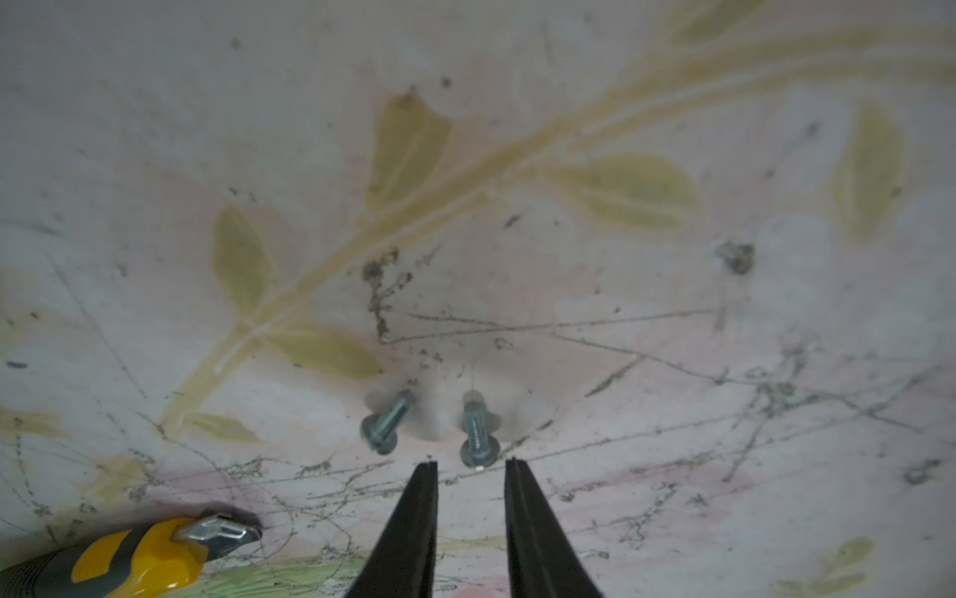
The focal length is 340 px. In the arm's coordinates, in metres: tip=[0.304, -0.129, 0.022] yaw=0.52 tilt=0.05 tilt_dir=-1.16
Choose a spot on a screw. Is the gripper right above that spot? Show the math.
Screw: pixel (479, 449)
Going straight down, the gripper lands at: (472, 471)
Offset right in the image ≈ 0.001 m
Offset up in the image ≈ 0.008 m
Image right, in the arm's axes = (cos(yaw), sin(yaw)) = (cos(0.52), sin(0.52)) = (0.868, 0.497)
Image up, in the arm's axes = (-sin(yaw), cos(yaw)) = (-0.497, 0.868)
Move = offset right · image right + offset up · image up = 0.001 · (0.868, 0.497) + 0.008 · (-0.497, 0.868) = (-0.003, 0.007) m
Target = tip + move = (0.304, -0.129) + (-0.003, 0.007) = (0.301, -0.122) m
Length of the move = √((-0.003)² + 0.007²) = 0.008 m
Lined up (within 0.02 m)? 0.008 < 0.02, so yes
